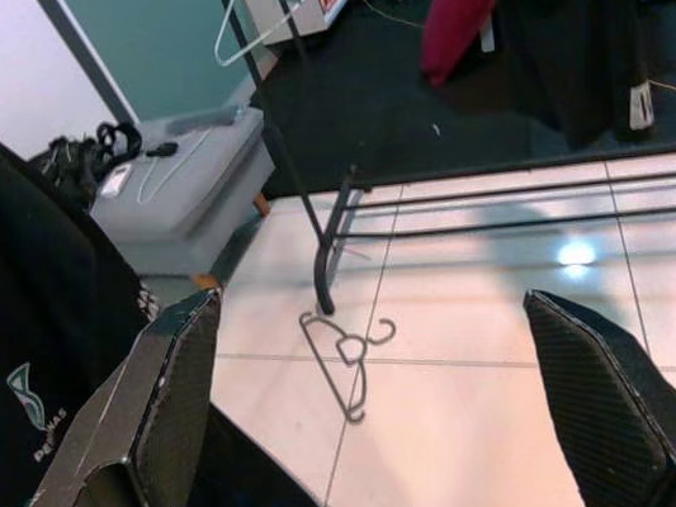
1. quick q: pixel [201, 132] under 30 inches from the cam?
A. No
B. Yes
A. No
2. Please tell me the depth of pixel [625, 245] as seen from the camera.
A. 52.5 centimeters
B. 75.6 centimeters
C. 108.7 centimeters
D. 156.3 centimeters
C. 108.7 centimeters
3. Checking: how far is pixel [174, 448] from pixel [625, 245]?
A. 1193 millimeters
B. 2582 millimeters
A. 1193 millimeters
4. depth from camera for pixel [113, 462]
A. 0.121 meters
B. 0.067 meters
B. 0.067 meters
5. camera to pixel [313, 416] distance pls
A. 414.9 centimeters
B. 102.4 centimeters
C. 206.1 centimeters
B. 102.4 centimeters
